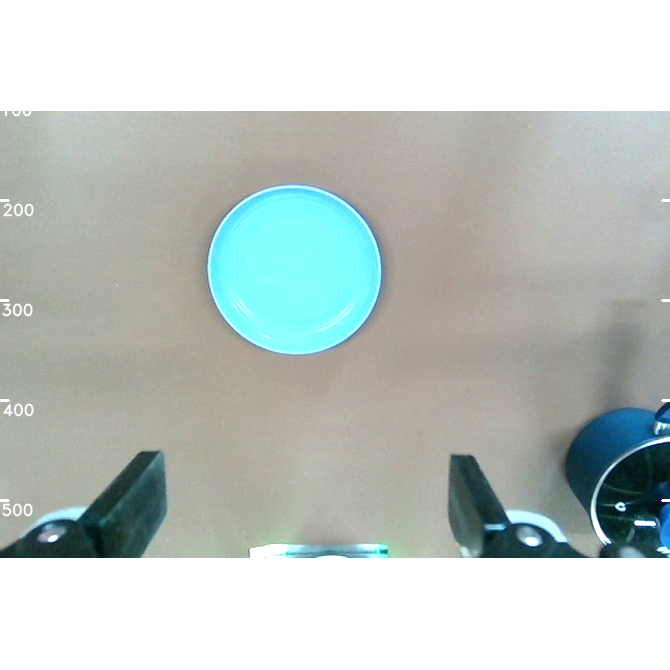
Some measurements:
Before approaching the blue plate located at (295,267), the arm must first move four centimetres to the left and four centimetres up.
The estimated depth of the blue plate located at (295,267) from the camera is fifty-seven centimetres.
